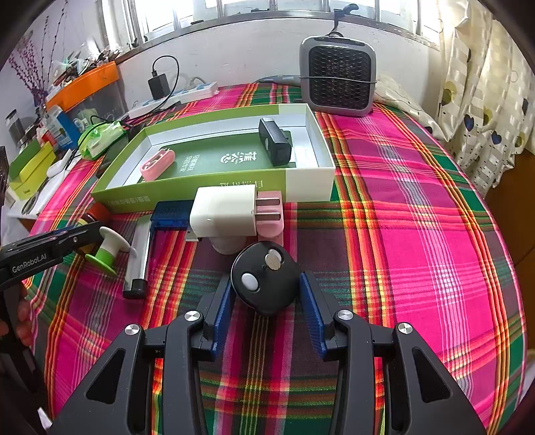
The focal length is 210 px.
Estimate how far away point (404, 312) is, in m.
0.102
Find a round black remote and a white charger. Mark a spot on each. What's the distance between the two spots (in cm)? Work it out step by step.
Round black remote: pixel (264, 274), depth ≈ 10.9 cm
White charger: pixel (223, 215), depth ≈ 11.6 cm
Difference in the image plane ≈ 4.0 cm
Depth difference = 11.6 - 10.9 = 0.7 cm
Distance = √(difference in the image plane² + depth difference²) = √(4.0² + 0.7²) = 4.1 cm
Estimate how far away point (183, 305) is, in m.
0.121
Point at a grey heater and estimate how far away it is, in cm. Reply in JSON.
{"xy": [337, 68], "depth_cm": 21.8}
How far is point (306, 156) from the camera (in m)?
0.206
